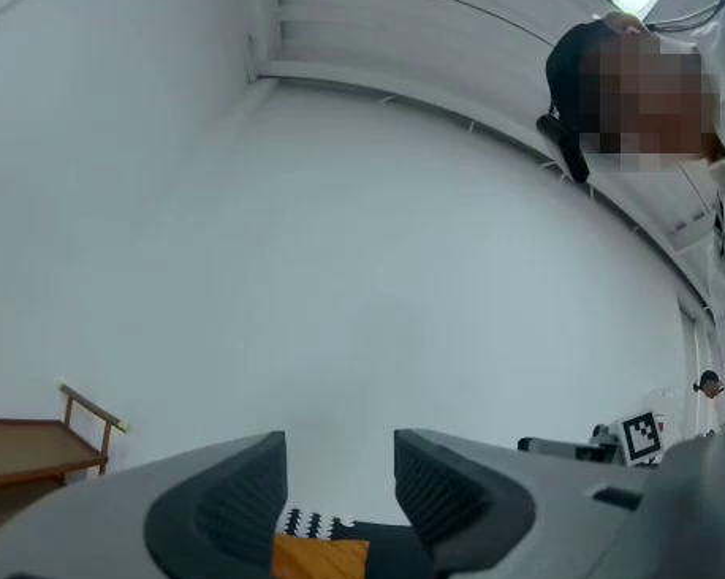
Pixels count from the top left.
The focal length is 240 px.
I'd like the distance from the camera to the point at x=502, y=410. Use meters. It's 0.802 meters away.
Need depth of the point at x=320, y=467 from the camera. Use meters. Roughly 0.631 meters.
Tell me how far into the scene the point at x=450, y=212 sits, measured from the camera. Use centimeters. About 112.7 centimeters from the camera.
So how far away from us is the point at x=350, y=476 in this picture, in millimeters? About 634 millimeters.
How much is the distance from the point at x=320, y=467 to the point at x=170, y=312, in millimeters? About 771 millimeters apart.
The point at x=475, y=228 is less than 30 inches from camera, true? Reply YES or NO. NO
